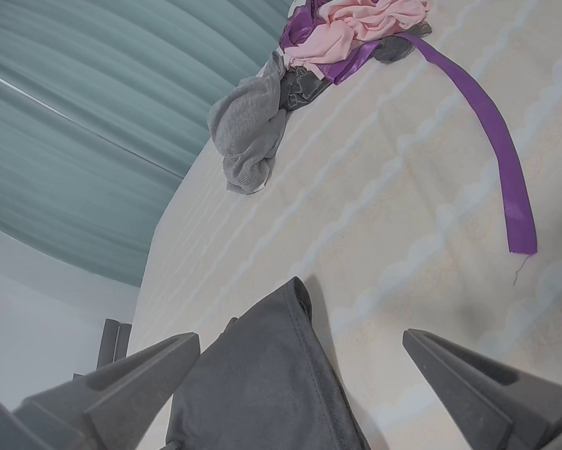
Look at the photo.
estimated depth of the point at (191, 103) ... 133.2 centimetres
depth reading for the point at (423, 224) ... 14.2 centimetres
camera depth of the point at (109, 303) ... 202.2 centimetres
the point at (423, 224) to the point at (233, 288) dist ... 25.7 centimetres
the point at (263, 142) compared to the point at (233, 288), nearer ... the point at (233, 288)
